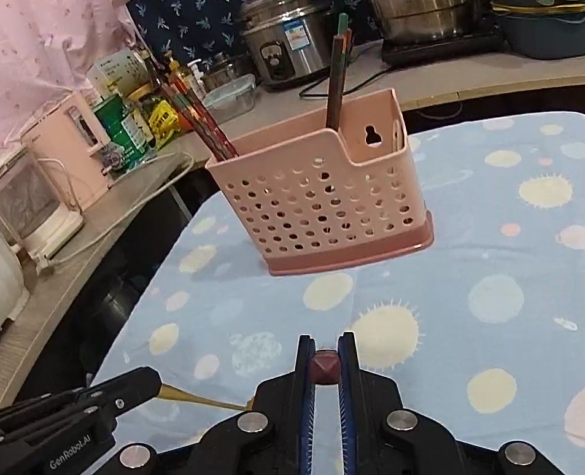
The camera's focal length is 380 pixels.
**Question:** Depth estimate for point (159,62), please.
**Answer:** 124.8 cm

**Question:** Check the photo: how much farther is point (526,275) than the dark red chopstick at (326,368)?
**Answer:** 16.1 cm

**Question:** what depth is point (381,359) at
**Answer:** 27.8 cm

